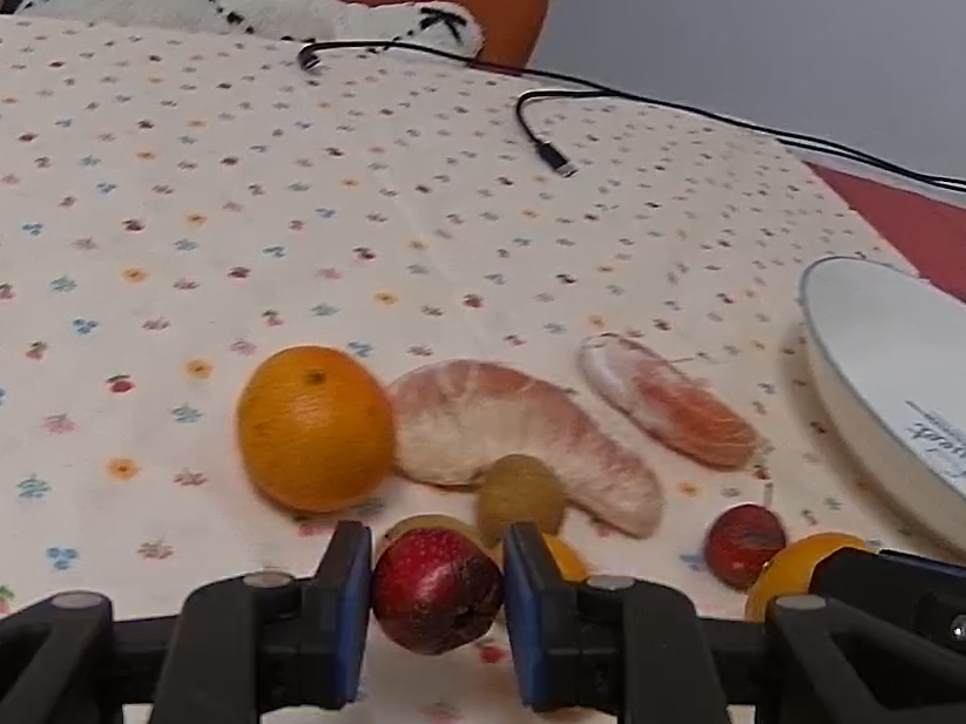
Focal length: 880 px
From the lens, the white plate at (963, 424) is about 37 cm away.
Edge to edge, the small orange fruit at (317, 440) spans 4 cm.
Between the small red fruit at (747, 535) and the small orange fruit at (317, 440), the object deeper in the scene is the small red fruit.
